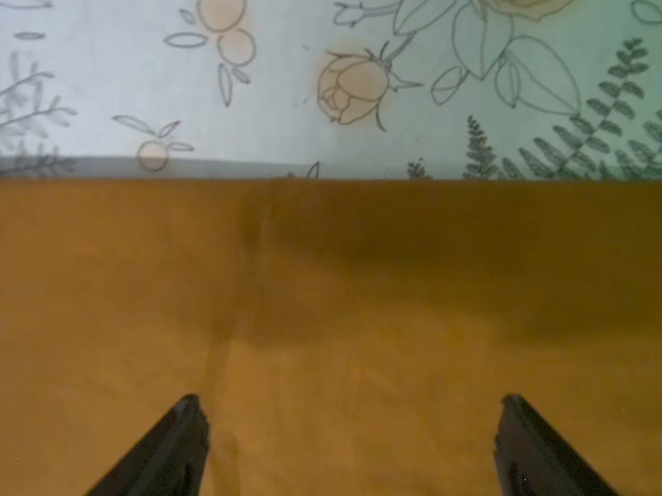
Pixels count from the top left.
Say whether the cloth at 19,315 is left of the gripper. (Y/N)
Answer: Y
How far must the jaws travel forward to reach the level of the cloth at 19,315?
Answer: 23 millimetres
